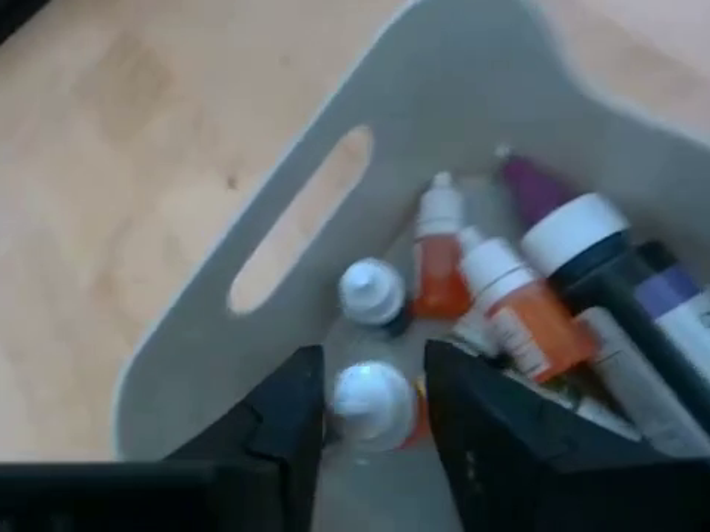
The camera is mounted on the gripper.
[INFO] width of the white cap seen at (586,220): 14 millimetres
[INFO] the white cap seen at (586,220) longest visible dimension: 26 millimetres
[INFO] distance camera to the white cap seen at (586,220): 128 millimetres
